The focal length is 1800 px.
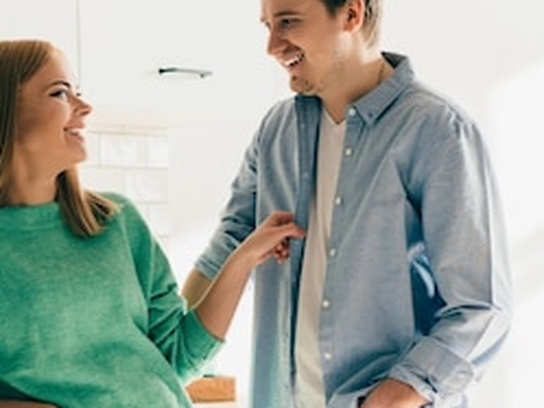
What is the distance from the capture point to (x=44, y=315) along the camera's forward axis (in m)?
3.07

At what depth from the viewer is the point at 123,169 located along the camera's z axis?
4.53 m

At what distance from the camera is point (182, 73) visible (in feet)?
13.4

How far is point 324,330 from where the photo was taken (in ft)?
10.1

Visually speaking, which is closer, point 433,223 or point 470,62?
point 433,223

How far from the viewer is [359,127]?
3138 millimetres

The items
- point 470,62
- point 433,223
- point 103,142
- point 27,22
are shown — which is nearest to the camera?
point 433,223

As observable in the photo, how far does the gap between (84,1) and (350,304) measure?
3.92 feet

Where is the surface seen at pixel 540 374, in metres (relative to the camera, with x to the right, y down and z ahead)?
(0.83, 0.53, 5.63)

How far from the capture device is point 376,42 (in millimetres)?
3213

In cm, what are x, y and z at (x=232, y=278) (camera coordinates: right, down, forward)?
(-7, 13, 320)

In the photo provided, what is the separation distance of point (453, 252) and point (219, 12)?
137 cm

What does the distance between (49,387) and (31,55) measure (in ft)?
1.92

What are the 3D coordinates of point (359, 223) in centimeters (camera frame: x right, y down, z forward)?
(15, 3, 307)

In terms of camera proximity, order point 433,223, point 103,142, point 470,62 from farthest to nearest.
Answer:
point 470,62 → point 103,142 → point 433,223

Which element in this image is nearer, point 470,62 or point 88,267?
point 88,267

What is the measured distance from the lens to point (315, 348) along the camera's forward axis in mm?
3125

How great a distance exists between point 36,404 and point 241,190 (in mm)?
612

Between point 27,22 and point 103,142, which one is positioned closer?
point 27,22

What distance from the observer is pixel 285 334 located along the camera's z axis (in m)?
3.17

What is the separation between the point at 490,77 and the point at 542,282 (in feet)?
2.20

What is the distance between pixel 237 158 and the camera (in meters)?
4.81

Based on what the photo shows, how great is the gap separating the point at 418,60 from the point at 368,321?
2.33 m
